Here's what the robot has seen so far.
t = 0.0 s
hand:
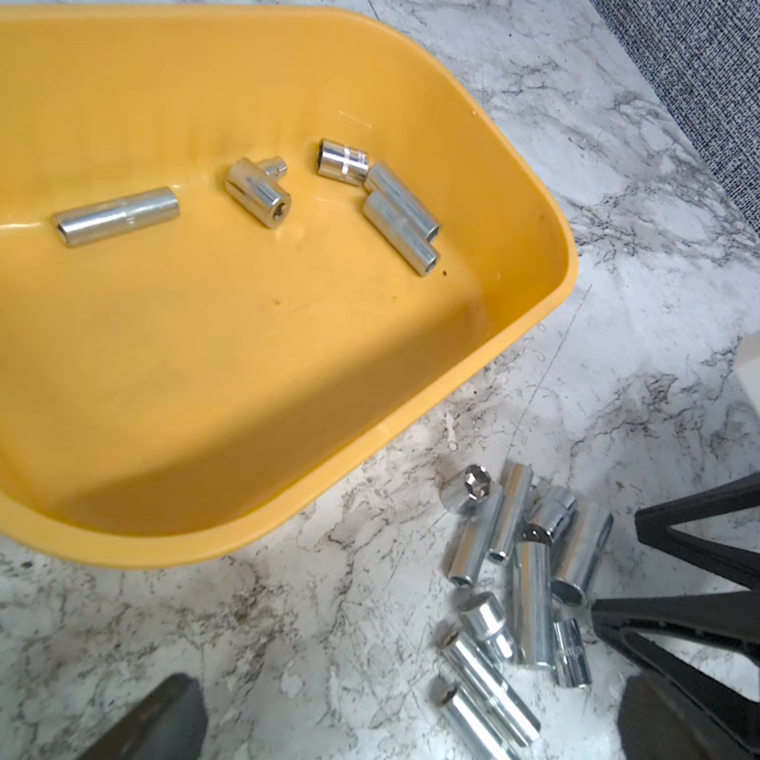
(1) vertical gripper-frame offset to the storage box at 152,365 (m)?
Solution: 0.029 m up
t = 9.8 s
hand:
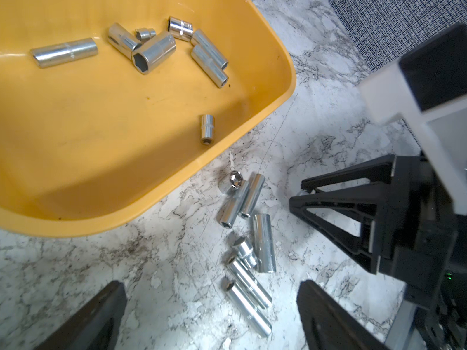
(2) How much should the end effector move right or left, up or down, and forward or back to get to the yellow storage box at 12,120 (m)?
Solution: 0.126 m left, 0.062 m up, 0.066 m forward
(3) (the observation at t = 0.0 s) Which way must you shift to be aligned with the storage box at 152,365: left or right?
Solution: Left
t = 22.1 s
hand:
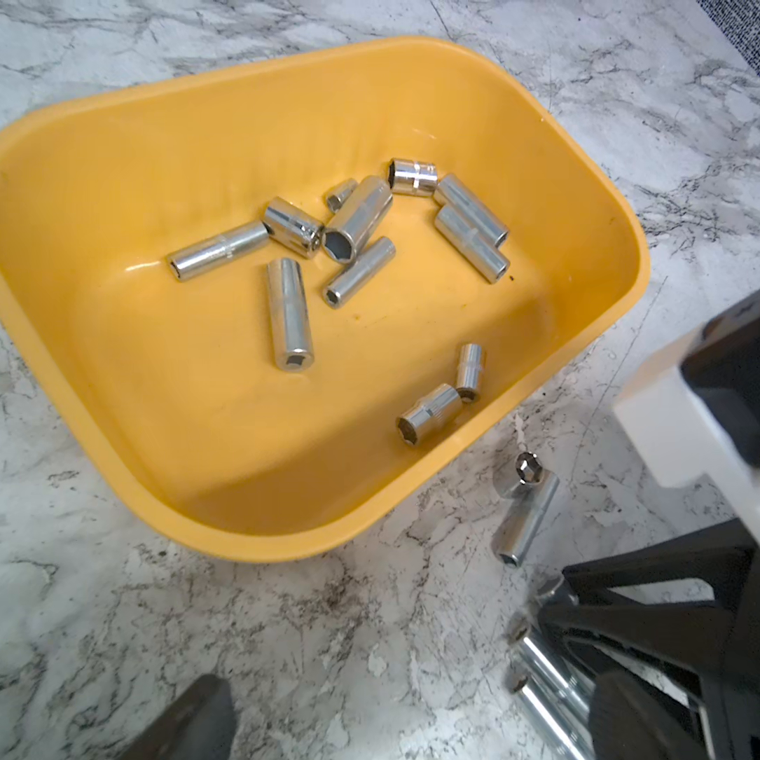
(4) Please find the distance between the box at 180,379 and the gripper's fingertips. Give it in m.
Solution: 0.145 m
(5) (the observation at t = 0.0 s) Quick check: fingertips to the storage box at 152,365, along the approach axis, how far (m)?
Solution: 0.101 m
